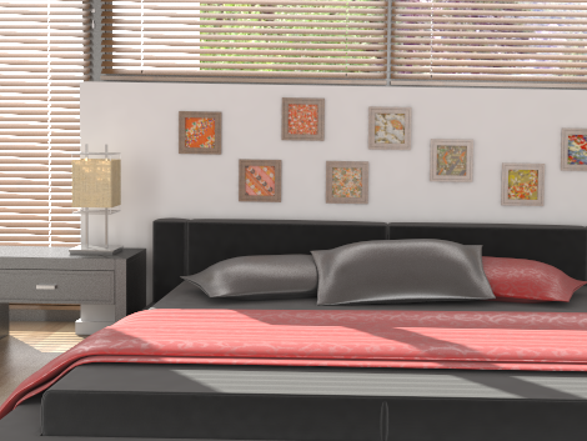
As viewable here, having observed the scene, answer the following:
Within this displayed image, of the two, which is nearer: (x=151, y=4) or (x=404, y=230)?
(x=404, y=230)

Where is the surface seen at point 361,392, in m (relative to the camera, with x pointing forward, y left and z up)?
(3.01, -0.19, -0.47)

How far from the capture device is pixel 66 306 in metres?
5.67

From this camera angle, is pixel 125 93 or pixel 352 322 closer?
pixel 352 322

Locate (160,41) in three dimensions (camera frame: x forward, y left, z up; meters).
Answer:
(5.53, 0.65, 0.88)

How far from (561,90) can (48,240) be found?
263cm

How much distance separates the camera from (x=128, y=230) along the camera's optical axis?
5.33m

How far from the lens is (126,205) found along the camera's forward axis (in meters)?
5.32

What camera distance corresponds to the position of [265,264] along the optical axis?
15.1 feet

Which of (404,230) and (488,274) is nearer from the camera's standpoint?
(488,274)

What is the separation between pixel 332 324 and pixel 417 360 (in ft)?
1.96

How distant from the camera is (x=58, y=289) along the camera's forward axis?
494 centimetres

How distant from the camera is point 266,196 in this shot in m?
5.26

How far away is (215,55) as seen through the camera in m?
5.56

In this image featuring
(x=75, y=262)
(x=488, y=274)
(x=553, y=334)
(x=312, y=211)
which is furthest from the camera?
(x=312, y=211)

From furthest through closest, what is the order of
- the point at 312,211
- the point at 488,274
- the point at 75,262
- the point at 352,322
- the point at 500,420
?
1. the point at 312,211
2. the point at 75,262
3. the point at 488,274
4. the point at 352,322
5. the point at 500,420

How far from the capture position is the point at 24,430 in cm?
310

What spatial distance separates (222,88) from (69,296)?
1.19 meters

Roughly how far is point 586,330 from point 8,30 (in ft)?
11.0

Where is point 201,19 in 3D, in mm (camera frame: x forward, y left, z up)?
(5552, 454, 1001)

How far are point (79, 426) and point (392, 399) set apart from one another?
85cm

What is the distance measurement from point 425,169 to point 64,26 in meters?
1.92

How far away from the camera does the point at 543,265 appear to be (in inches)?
181
